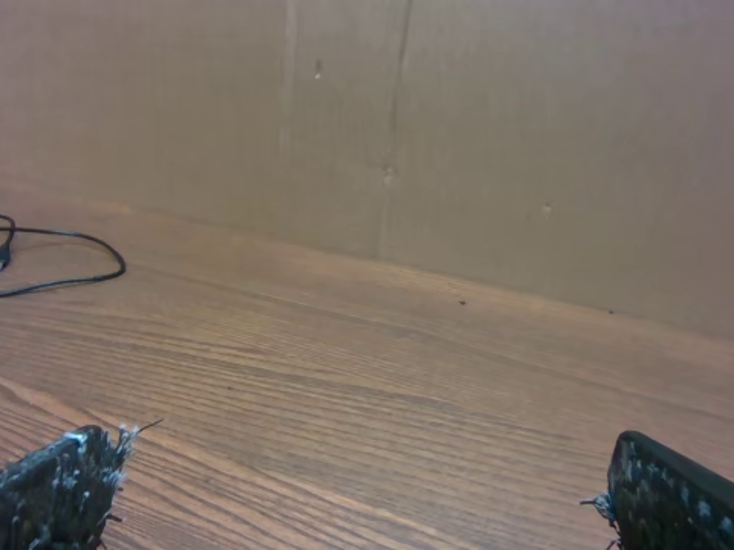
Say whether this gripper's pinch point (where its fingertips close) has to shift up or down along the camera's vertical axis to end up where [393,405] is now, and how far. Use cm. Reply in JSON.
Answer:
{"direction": "down", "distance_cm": 7.0}

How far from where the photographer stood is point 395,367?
445 millimetres

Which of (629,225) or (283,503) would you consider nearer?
(283,503)

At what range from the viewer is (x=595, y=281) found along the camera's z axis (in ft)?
1.925

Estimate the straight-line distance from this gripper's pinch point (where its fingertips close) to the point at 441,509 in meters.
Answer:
0.248

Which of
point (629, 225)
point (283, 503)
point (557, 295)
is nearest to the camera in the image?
point (283, 503)

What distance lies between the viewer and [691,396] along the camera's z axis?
451mm

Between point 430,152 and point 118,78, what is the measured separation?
0.443 meters

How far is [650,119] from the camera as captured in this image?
19.99 inches

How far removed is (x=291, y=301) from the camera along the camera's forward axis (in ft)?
1.752

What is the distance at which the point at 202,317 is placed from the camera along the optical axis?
48.7cm

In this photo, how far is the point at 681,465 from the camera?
0.076 m

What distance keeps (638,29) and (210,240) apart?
0.543 meters

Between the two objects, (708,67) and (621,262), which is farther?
(621,262)

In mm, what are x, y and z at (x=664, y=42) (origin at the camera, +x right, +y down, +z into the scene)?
(292, -229, 479)

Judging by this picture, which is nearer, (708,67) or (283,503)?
(283,503)

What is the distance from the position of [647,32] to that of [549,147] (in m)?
0.138

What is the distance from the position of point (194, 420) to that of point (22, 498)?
1.017 feet

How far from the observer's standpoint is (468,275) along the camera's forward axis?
0.632 m

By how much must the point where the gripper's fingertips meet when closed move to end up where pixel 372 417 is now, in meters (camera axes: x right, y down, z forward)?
(0.004, 0.075, 0.286)

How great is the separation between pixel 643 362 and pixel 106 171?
29.67 inches

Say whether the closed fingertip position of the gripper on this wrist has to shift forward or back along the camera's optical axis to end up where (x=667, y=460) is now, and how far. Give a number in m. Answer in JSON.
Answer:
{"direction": "back", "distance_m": 0.017}

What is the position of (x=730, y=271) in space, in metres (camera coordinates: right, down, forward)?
(0.401, -0.004, 0.539)

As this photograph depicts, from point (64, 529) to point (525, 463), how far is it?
0.333m

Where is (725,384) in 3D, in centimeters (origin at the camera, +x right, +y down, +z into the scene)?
(34.9, 10.6, 47.6)

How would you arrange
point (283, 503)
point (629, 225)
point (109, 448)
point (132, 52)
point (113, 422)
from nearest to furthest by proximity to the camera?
point (109, 448) < point (283, 503) < point (113, 422) < point (629, 225) < point (132, 52)

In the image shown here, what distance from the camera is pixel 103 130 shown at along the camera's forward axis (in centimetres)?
71.6
